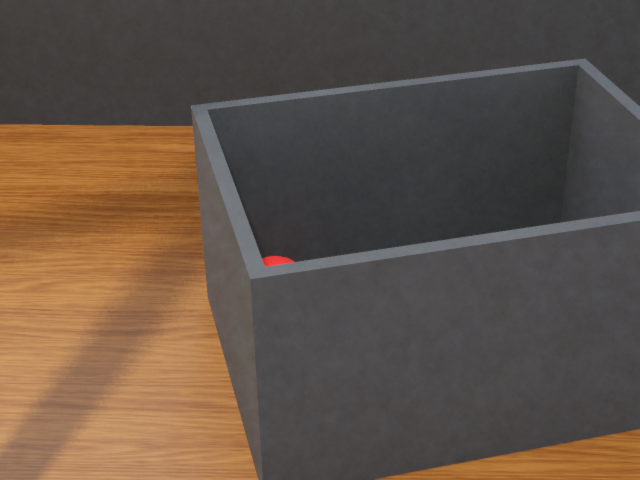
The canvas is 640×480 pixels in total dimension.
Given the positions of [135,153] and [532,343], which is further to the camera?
[135,153]

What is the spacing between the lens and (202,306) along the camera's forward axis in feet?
3.784

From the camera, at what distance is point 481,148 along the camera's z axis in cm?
113.6

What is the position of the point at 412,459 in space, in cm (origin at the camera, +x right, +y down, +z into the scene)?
(7.8, 18.4, 93.6)

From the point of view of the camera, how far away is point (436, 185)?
114.6cm

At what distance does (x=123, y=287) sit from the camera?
3.888 feet

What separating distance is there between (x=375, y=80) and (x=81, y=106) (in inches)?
17.31

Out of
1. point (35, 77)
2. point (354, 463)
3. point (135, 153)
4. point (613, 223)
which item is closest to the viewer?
point (613, 223)

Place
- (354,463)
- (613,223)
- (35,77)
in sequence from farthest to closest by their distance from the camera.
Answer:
1. (35,77)
2. (354,463)
3. (613,223)

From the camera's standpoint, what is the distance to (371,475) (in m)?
0.934

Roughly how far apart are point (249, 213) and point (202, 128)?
13.2 centimetres

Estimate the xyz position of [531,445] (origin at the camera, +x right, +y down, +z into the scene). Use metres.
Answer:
(0.182, 0.177, 0.962)

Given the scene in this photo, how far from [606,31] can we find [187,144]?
0.603 meters

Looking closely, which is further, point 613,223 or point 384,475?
point 384,475

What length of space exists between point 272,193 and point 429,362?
0.966 ft

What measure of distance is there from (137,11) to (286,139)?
596mm

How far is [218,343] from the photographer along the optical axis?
3.609 feet

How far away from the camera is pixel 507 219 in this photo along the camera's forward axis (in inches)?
46.87

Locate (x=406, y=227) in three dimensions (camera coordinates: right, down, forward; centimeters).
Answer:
(9.0, -1.3, 116.4)

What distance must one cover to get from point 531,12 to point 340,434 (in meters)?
0.846

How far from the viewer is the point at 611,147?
1.068 m

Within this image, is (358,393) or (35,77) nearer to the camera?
(358,393)

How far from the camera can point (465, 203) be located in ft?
3.827
